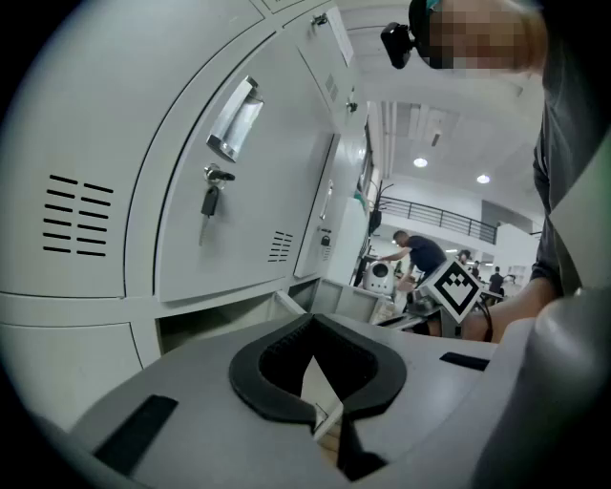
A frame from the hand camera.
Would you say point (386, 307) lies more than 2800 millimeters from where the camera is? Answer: Nope.
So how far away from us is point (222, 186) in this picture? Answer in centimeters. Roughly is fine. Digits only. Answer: 14
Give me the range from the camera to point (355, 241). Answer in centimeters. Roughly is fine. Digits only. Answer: 81
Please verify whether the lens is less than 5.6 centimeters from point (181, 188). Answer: Nope.
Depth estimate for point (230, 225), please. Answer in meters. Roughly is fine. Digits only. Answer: 0.17
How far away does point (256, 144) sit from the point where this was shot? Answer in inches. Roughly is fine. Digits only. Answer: 6
